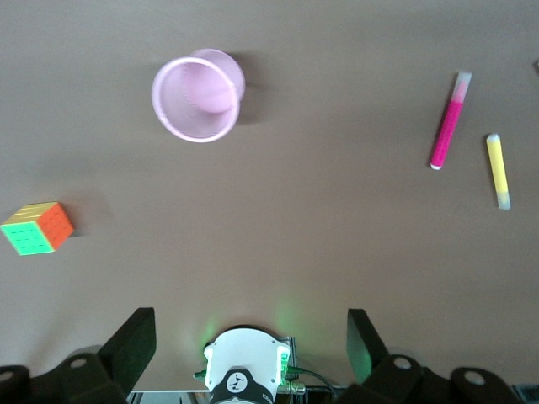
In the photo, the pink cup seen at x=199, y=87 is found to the left of the gripper.
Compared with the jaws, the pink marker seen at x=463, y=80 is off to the right.
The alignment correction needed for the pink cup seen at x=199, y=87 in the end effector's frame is 8.5 cm left and 19.2 cm up.
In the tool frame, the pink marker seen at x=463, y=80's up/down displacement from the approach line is 20.0 cm up.
